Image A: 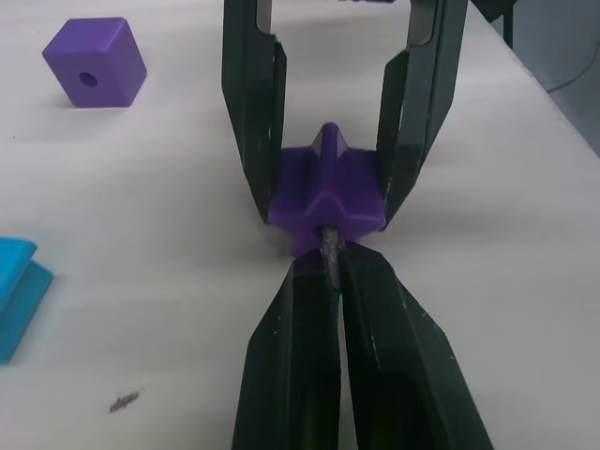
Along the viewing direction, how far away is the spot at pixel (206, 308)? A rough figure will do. The depth is 104 mm.
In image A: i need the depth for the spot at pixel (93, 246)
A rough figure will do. Close to 119 mm.
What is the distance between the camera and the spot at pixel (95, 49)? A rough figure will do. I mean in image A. 144 mm, roughly.
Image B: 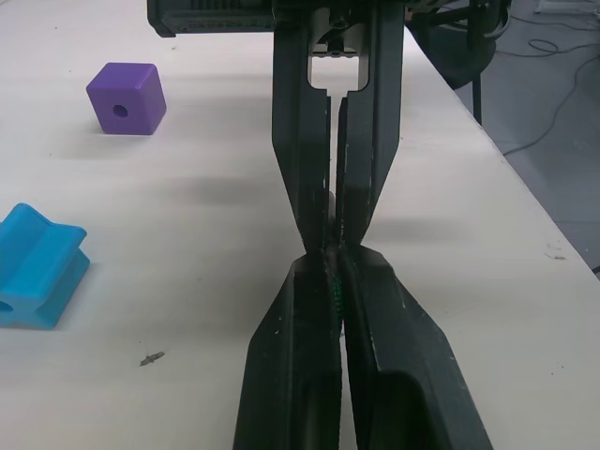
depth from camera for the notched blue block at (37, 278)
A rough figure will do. Its depth is about 105 mm.
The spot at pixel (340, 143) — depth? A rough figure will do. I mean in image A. It's 109 mm away.
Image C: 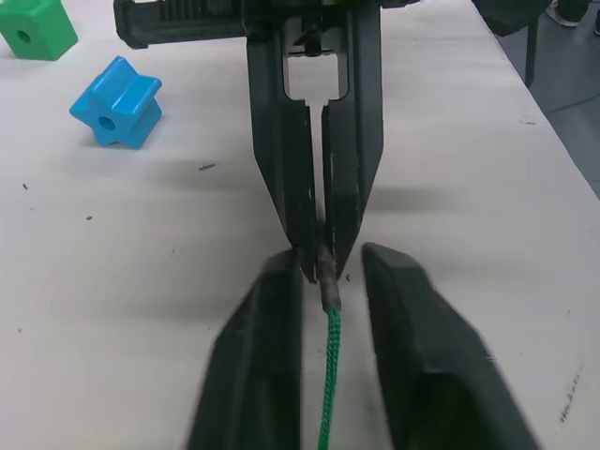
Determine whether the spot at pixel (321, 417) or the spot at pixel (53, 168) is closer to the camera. The spot at pixel (321, 417) is nearer.
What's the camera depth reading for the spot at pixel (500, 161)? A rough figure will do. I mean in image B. Estimated at 189 mm.
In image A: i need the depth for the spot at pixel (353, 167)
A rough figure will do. Depth: 108 mm.
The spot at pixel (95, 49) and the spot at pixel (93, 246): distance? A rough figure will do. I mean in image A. It's about 82 mm.
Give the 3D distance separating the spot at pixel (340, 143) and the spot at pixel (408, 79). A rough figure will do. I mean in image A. Looks like 27 mm.
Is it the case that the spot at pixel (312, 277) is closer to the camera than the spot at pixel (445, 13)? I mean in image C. yes
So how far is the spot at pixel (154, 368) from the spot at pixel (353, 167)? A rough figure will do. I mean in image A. Approximately 77 mm.
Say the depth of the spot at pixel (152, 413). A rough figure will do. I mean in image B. About 99 mm.
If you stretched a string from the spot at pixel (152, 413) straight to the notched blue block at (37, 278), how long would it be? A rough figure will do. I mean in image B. It's about 51 mm.
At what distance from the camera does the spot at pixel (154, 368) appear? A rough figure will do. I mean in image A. It's 95 mm away.
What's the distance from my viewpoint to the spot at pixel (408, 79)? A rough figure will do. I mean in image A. Somewhere near 90 mm.
